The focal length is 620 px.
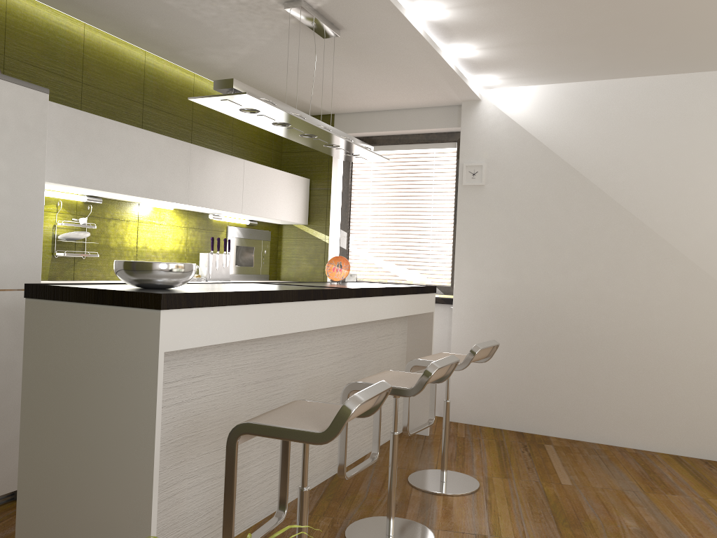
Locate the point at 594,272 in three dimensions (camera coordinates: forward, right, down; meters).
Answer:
(4.72, 1.80, 0.03)

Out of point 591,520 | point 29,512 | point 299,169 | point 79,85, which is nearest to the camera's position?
point 29,512

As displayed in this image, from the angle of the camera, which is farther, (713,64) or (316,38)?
(713,64)

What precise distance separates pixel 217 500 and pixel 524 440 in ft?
8.96

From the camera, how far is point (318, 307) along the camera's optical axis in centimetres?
303

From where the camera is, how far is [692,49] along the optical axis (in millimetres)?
4016

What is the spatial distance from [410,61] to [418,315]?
1840 mm

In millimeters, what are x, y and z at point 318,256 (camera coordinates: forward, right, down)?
(5846, -372, -115)

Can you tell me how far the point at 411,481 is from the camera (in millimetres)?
3629

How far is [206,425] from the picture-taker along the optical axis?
2.60 metres

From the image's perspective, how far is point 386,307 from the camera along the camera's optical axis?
3.82 metres

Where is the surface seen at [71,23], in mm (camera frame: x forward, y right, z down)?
(3809, -1759, -1505)

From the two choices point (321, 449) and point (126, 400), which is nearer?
point (126, 400)

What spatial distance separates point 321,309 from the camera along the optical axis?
3052 millimetres

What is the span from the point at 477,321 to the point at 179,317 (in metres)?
3.38

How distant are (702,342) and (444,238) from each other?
217 cm

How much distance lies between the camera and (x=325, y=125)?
361cm

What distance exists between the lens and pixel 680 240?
4.48 meters

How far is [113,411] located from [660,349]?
3.87 m

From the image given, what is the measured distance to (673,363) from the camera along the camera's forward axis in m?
4.49

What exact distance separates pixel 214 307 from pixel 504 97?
357 cm

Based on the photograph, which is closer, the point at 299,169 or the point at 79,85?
the point at 79,85

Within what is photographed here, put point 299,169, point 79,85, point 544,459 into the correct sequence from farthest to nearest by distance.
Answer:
point 299,169, point 544,459, point 79,85
